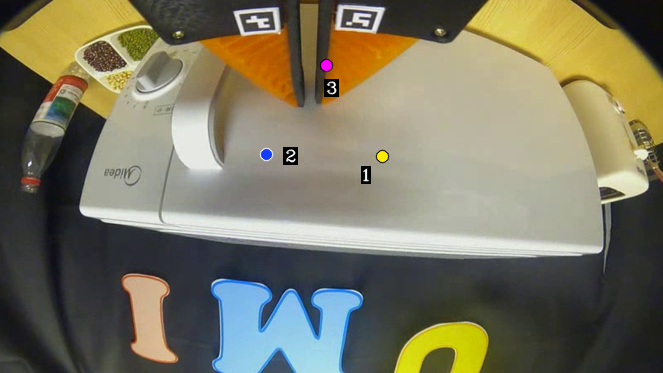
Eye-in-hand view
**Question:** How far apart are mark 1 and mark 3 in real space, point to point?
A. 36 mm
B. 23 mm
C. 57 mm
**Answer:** C

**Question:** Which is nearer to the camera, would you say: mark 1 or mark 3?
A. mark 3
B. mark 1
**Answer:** A

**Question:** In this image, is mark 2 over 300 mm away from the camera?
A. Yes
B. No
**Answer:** B

